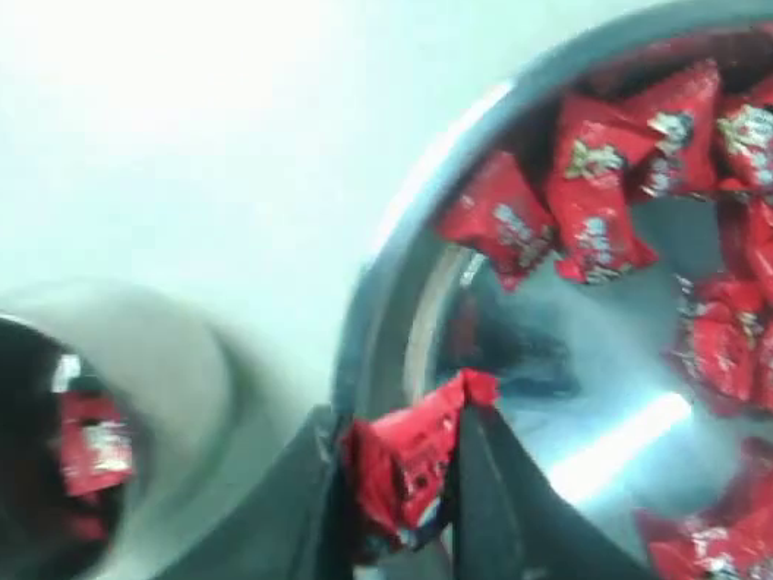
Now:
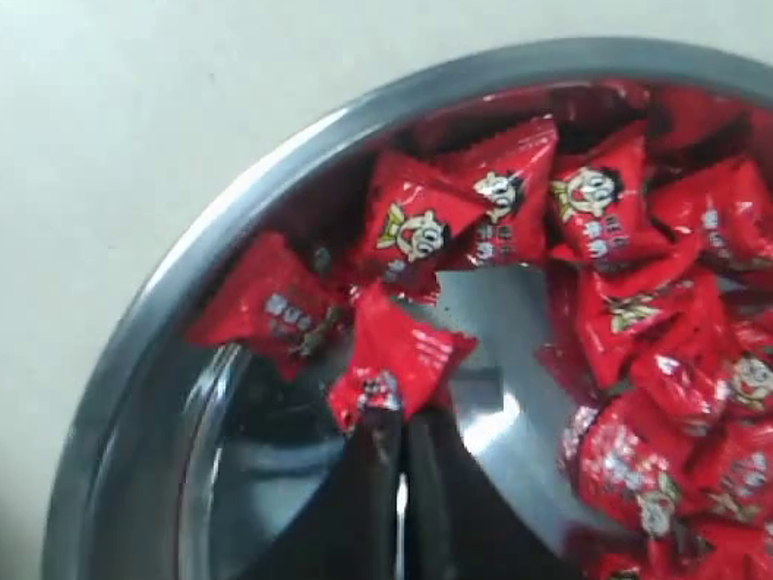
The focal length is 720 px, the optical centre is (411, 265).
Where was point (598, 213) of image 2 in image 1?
[763, 145]
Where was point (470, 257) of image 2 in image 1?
[646, 188]
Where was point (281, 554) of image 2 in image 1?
on the gripper
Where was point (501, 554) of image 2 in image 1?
on the gripper
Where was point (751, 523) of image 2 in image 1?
out of view
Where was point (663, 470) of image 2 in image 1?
out of view
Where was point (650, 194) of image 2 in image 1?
out of view
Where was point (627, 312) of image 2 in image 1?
out of view
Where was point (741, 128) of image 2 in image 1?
out of view
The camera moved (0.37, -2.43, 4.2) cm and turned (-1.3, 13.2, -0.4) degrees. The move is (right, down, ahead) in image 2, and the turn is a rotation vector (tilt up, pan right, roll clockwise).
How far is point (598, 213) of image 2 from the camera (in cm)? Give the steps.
In image 1: (763, 145)
Lens distortion: small
With the camera's turn undone = (763, 145) rotated by (1.3, -13.2, 0.4) degrees = (577, 140)
Parallax in y = 140 - 213 = -73 px
Pixels from centre = 140 - 265 = -125 px
Depth = (focal length × move down - pixels from centre × move ahead) / parallax = (720 × (-2.43) - (-125) × 4.2) / (-73) = (-1749.6 - (-525)) / (-73) = -1224.6 / (-73) = 16.8 cm
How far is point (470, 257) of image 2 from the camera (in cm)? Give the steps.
In image 1: (646, 188)
Lens distortion: small
With the camera's turn undone = (646, 188) rotated by (1.3, -13.2, 0.4) degrees = (473, 176)
Parallax in y = 176 - 257 = -81 px
Pixels from centre = 176 - 265 = -89 px
Depth = (focal length × move down - pixels from centre × move ahead) / parallax = (720 × (-2.43) - (-89) × 4.2) / (-81) = (-1749.6 - (-373.8)) / (-81) = -1375.8 / (-81) = 17.0 cm
